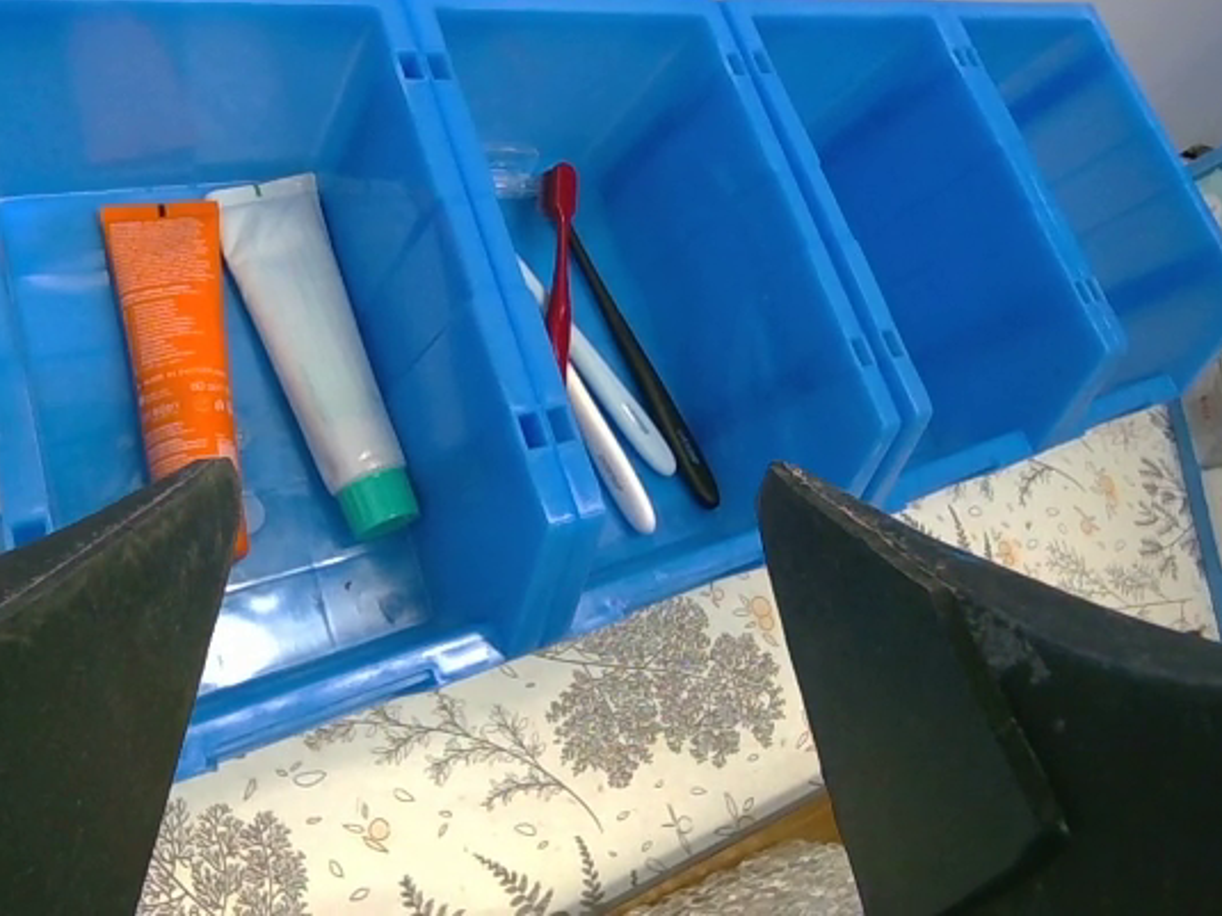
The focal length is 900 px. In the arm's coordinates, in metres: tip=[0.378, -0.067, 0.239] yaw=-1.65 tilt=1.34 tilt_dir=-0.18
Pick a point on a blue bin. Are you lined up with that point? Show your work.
Blue bin: pixel (629, 87)
Going straight down, the gripper lands at: (259, 652)
Offset right in the image ≈ 0.120 m
Offset up in the image ≈ 0.246 m
Image right, in the arm's axes = (cos(yaw), sin(yaw)) = (cos(-1.65), sin(-1.65)) = (-0.079, -0.997)
Image up, in the arm's axes = (-sin(yaw), cos(yaw)) = (0.997, -0.079)
Move = offset right × image right + offset up × image up = 0.120 × (-0.079, -0.997) + 0.246 × (0.997, -0.079) = (0.236, -0.139) m
New position = tip + move = (0.378, -0.067) + (0.236, -0.139) = (0.614, -0.206) m
Distance to move = √(0.236² + (-0.139)²) = 0.274 m
Lined up (within 0.02 m)? 0.274 ≥ 0.02, so no
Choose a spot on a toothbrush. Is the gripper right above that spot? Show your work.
Toothbrush: pixel (620, 403)
Going straight down, the gripper lands at: (259, 652)
Offset right in the image ≈ 0.147 m
Offset up in the image ≈ 0.120 m
Image right, in the arm's axes = (cos(yaw), sin(yaw)) = (cos(-1.65), sin(-1.65)) = (-0.079, -0.997)
Image up, in the arm's axes = (-sin(yaw), cos(yaw)) = (0.997, -0.079)
Move = offset right × image right + offset up × image up = 0.147 × (-0.079, -0.997) + 0.120 × (0.997, -0.079) = (0.108, -0.156) m
New position = tip + move = (0.378, -0.067) + (0.108, -0.156) = (0.486, -0.223) m
Distance to move = √(0.108² + (-0.156)²) = 0.190 m
Lined up (within 0.02 m)? 0.190 ≥ 0.02, so no
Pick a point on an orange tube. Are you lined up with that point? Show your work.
Orange tube: pixel (163, 243)
Going straight down, the gripper lands at: (259, 652)
Offset right in the image ≈ -0.059 m
Offset up in the image ≈ 0.149 m
Image right, in the arm's axes = (cos(yaw), sin(yaw)) = (cos(-1.65), sin(-1.65)) = (-0.079, -0.997)
Image up, in the arm's axes = (-sin(yaw), cos(yaw)) = (0.997, -0.079)
Move = offset right × image right + offset up × image up = -0.059 × (-0.079, -0.997) + 0.149 × (0.997, -0.079) = (0.153, 0.047) m
New position = tip + move = (0.378, -0.067) + (0.153, 0.047) = (0.531, -0.020) m
Distance to move = √(0.153² + 0.047²) = 0.160 m
Lined up (within 0.02 m)? 0.160 ≥ 0.02, so no
